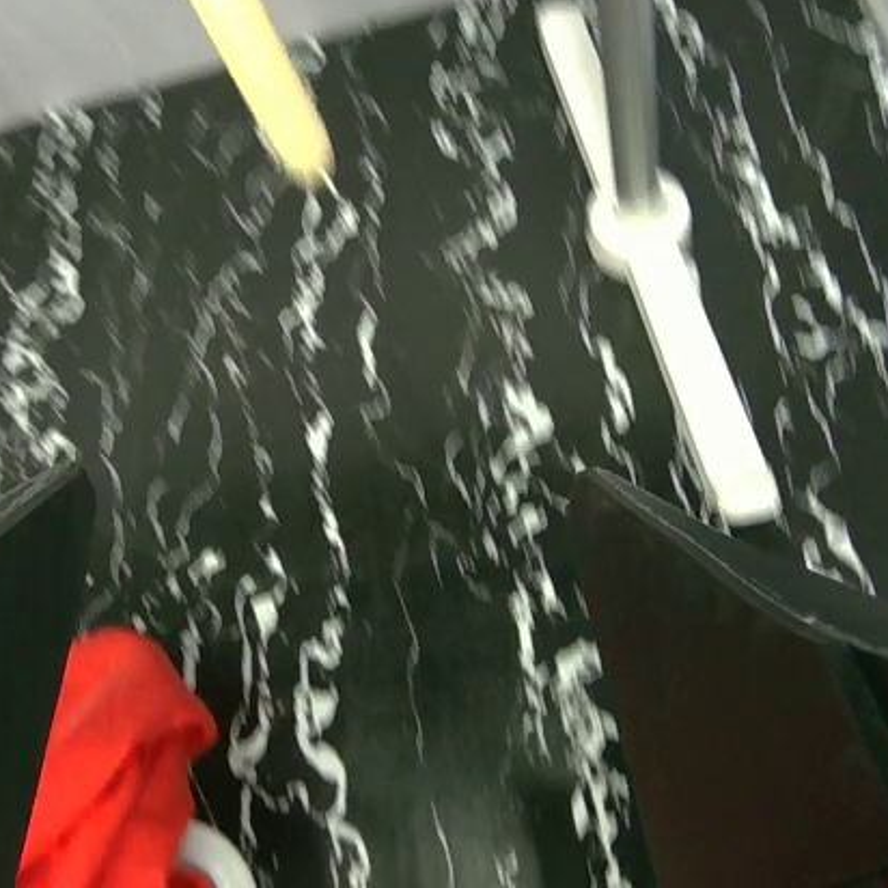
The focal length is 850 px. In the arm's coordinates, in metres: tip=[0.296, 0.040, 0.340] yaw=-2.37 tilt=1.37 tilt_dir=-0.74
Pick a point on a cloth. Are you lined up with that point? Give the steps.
Cloth: pixel (113, 802)
Where the gripper would land, going straight down: (517, 711)
Error right in the image ~ -0.149 m
Error up in the image ~ -0.042 m
Image right, in the arm's axes = (cos(yaw), sin(yaw)) = (cos(-2.37), sin(-2.37)) = (-0.717, -0.697)
Image up, in the arm's axes = (-sin(yaw), cos(yaw)) = (0.697, -0.717)
Move = error right * image right + error up * image up = -0.149 * (-0.717, -0.697) + (-0.042) * (0.697, -0.717) = (0.078, 0.134) m
New position = tip + move = (0.296, 0.040) + (0.078, 0.134) = (0.374, 0.174) m
Length of the move = sqrt(0.078**2 + 0.134**2) = 0.155 m
Lined up (within 0.02 m)? 0.155 >= 0.02, so no
